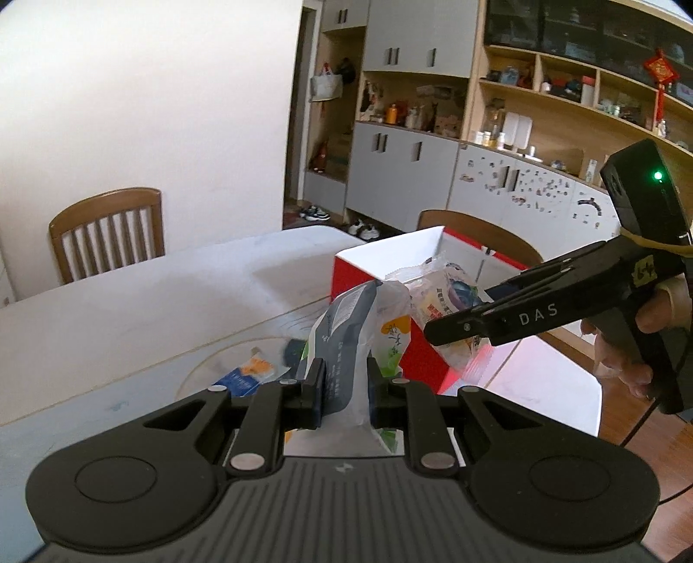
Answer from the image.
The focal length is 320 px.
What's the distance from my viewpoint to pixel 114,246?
97 cm

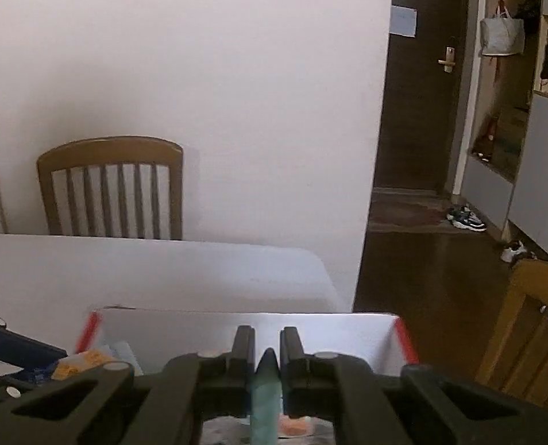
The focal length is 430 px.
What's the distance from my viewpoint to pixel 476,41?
251 cm

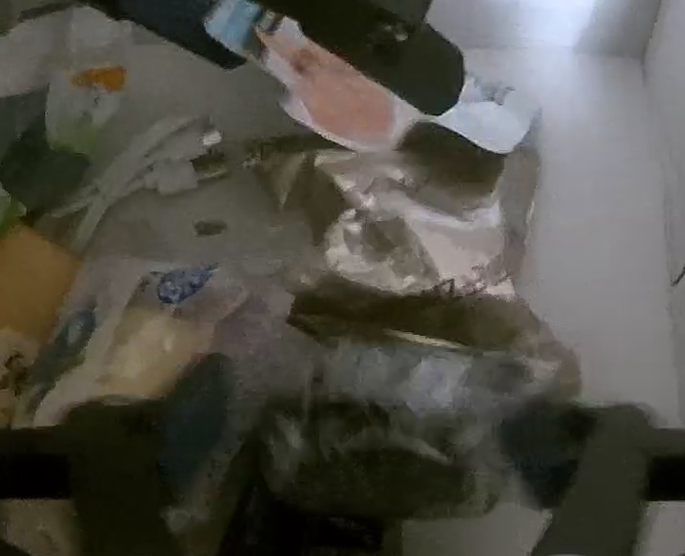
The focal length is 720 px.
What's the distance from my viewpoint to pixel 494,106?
23 cm

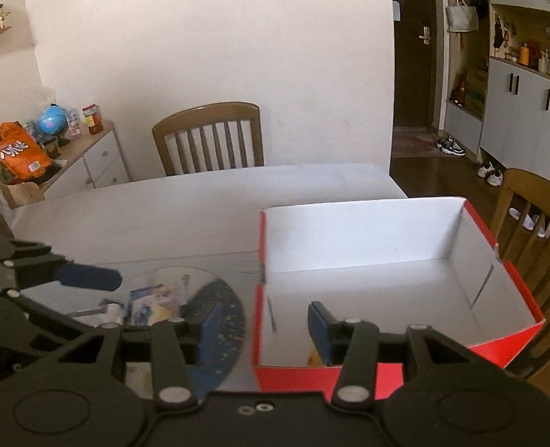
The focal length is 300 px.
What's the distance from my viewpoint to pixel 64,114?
110 cm

